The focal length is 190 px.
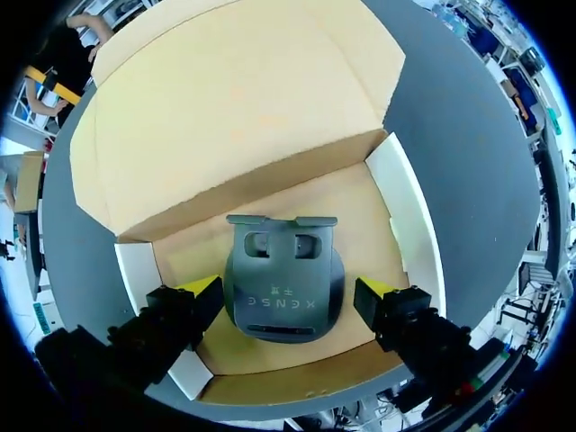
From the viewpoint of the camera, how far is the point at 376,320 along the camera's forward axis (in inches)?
2.84

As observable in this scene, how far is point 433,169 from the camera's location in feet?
0.40

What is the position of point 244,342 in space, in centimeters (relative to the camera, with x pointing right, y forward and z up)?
(-3.4, 11.6, -10.0)

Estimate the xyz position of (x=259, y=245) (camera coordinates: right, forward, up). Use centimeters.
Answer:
(-1.6, 10.0, -1.8)

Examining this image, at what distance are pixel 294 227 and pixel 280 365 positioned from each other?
0.12 meters

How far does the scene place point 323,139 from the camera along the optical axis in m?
0.08

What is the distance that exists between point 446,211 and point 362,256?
0.289 feet

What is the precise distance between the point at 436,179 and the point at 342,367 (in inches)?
6.70

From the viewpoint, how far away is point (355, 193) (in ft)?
0.40

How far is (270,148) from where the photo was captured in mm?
85

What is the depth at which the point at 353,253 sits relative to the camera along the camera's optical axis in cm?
11.9

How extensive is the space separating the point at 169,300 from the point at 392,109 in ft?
0.66

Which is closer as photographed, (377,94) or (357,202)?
(377,94)

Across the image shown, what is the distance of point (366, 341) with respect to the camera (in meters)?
0.11

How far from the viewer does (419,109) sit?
0.13 m

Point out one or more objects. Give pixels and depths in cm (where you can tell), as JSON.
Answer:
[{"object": "raised box walls", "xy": [409, 226], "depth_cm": 9.8}, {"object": "dark metal phone stand", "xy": [283, 288], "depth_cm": 9.2}, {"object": "open lid", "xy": [235, 100]}]

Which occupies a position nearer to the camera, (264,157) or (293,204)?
(264,157)

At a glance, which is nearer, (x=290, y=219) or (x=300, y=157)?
(x=300, y=157)
